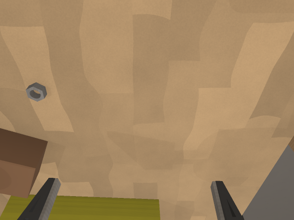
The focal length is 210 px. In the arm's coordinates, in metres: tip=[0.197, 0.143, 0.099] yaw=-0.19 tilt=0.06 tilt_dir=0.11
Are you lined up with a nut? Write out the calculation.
Nut: at (34, 94)
Going straight down, the gripper lands at: (136, 121)
Error right in the picture ≈ -0.061 m
Error up in the picture ≈ 0.027 m
Picture right, in the arm's axes = (cos(yaw), sin(yaw)) = (cos(-0.19), sin(-0.19)) = (0.982, -0.189)
Picture up, in the arm's axes = (-sin(yaw), cos(yaw)) = (0.189, 0.982)
Move = error right × picture right + error up × picture up = -0.061 × (0.982, -0.189) + 0.027 × (0.189, 0.982) = (-0.055, 0.038) m
Target = tip + move = (0.197, 0.143) + (-0.055, 0.038) = (0.142, 0.181) m
Length of the move = √((-0.055)² + 0.038²) = 0.067 m
Lined up (within 0.02 m)? 0.067 ≥ 0.02, so no
